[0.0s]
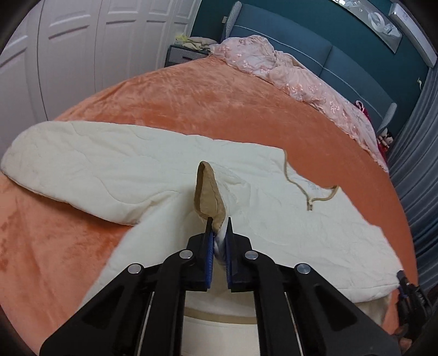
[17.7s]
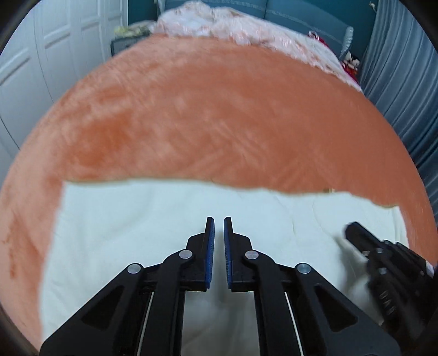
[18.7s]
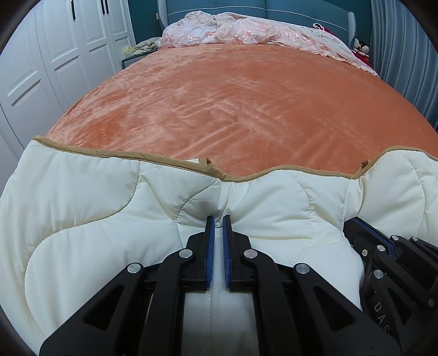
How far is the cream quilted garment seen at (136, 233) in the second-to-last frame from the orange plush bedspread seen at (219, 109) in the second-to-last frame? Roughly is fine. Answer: Approximately 28 cm
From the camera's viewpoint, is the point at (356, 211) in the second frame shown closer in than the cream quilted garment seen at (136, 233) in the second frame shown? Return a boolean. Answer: False
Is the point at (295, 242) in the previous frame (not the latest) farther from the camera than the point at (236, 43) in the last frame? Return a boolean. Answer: False
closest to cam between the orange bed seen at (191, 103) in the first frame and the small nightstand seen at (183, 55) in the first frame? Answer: The orange bed
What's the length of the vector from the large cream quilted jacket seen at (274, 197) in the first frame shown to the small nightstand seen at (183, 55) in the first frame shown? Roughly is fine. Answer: Approximately 159 cm
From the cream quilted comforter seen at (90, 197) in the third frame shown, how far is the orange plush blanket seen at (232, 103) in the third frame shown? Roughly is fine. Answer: Approximately 22 cm
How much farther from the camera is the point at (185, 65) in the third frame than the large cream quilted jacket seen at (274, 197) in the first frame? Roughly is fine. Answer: 16 cm
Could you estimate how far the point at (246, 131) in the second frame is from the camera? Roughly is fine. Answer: Approximately 30 cm
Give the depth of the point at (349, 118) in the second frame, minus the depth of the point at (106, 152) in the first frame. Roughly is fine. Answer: 25 cm
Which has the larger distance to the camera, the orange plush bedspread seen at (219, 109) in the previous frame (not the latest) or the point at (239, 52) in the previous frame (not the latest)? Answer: The point at (239, 52) in the previous frame (not the latest)
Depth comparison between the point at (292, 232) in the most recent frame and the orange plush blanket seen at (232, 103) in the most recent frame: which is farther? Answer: The orange plush blanket seen at (232, 103) in the most recent frame
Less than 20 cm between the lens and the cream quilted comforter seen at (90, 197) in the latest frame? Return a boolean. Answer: True
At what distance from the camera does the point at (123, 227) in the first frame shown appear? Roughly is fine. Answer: Approximately 19 cm
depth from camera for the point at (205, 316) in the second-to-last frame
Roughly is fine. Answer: Approximately 11 cm
